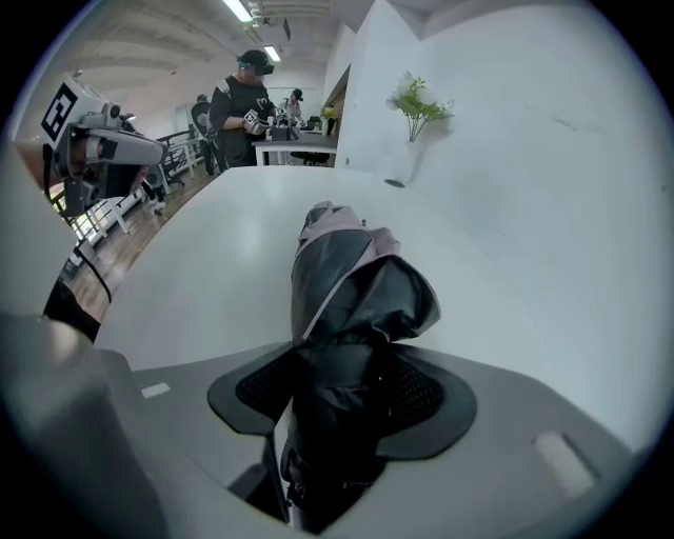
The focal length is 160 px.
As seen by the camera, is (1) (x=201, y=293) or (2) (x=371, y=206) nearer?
(1) (x=201, y=293)

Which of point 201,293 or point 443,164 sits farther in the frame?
point 443,164

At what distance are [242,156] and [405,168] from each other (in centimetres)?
139.3

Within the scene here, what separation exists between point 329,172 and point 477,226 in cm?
40.7

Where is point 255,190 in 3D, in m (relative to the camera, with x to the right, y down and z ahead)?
(-0.177, -0.166, 0.302)

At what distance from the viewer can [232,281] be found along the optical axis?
0.15m

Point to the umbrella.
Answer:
(348, 283)

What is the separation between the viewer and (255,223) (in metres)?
0.22

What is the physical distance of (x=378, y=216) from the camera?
28.0 centimetres

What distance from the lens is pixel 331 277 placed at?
96mm

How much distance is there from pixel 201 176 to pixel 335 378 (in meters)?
4.12

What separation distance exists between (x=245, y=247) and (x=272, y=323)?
11.1cm

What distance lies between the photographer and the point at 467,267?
21.8 centimetres

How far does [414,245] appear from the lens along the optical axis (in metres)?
0.23

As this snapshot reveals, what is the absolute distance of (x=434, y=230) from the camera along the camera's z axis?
279 millimetres

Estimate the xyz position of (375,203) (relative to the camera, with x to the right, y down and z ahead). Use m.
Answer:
(0.080, -0.132, 0.316)

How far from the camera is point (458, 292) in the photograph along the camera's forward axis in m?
0.18
